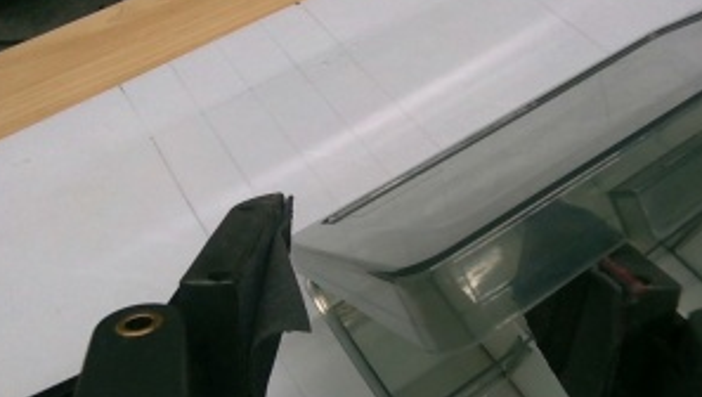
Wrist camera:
**Question:** camera-to-spot at (x=533, y=90) minus camera-to-spot at (x=126, y=294)? Report lengths in cm.
**Answer:** Roughly 5.1 cm farther from the camera.

**Question:** How far back from the lens is the spot at (x=613, y=350)? Report lengths in cm.
**Answer:** The camera is 7.3 cm from the spot at (x=613, y=350).

**Question:** Quick one: the spot at (x=575, y=24) nearer the lens than the spot at (x=651, y=358)?
**Answer:** No

**Question:** how far away is the spot at (x=251, y=76) from the spot at (x=41, y=10)
Report lengths in cm.
**Answer:** roughly 159.5 cm

**Question:** what is distance between the spot at (x=613, y=350) and the spot at (x=651, y=358)
Report lengths in cm.
**Answer:** It comes to 0.5 cm.

**Question:** For this image, determine the depth of the spot at (x=41, y=10). Report lengths in cm.
**Answer:** It's 154.5 cm away.

